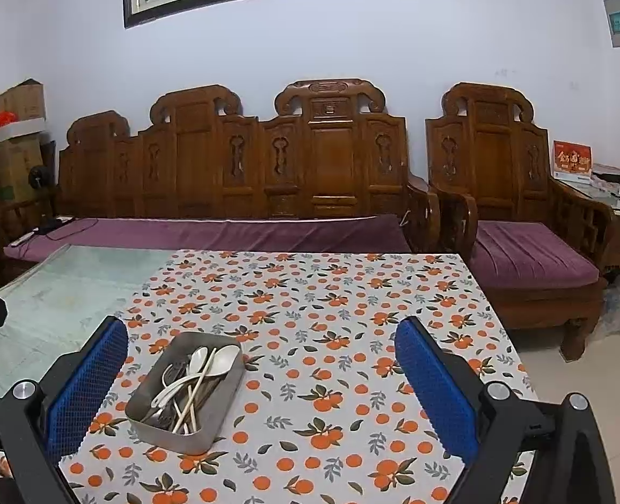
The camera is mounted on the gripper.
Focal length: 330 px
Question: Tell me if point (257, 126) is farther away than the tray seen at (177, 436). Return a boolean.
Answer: True

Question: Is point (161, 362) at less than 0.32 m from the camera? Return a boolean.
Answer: False

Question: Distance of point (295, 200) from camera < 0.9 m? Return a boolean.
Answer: False

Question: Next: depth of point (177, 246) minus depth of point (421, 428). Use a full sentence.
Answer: From the viewpoint, point (177, 246) is farther than point (421, 428) by approximately 0.88 m.

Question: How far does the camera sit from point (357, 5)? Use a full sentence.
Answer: From the viewpoint of this photo, point (357, 5) is 1.26 m away.

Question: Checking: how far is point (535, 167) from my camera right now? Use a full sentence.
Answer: The distance between the camera and point (535, 167) comes out to 1.36 m.

